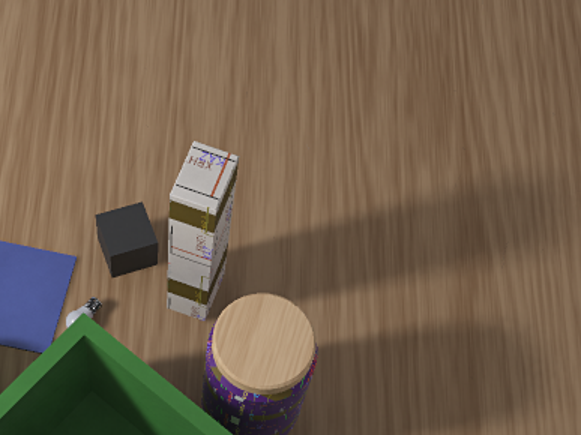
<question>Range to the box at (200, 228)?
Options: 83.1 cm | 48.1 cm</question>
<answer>83.1 cm</answer>
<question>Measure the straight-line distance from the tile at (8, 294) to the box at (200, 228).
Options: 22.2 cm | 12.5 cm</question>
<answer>22.2 cm</answer>
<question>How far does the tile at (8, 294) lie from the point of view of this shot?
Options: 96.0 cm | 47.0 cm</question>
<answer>96.0 cm</answer>
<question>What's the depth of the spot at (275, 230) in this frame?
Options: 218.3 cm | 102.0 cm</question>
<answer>102.0 cm</answer>
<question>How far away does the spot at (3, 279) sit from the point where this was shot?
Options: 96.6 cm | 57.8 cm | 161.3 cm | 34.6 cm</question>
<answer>96.6 cm</answer>
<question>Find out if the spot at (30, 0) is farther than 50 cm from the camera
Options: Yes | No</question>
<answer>Yes</answer>
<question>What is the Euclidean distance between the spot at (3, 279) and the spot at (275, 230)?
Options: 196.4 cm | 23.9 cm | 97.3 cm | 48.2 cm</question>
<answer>23.9 cm</answer>
